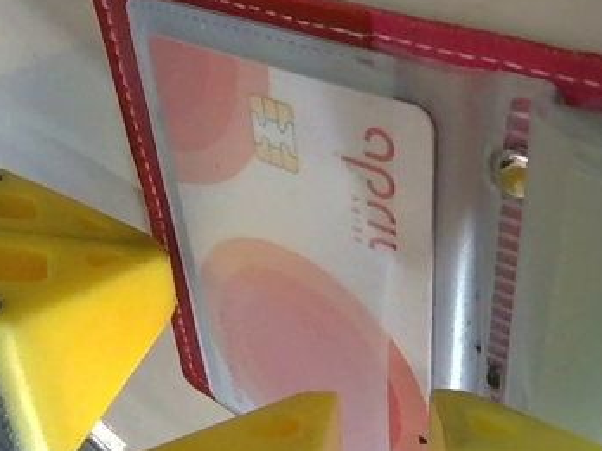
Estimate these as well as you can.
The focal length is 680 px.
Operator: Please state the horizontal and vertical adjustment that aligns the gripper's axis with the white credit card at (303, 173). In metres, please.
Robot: Left: 0.013 m, up: 0.026 m
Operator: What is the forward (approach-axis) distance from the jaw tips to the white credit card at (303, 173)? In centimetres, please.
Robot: 2.6 cm
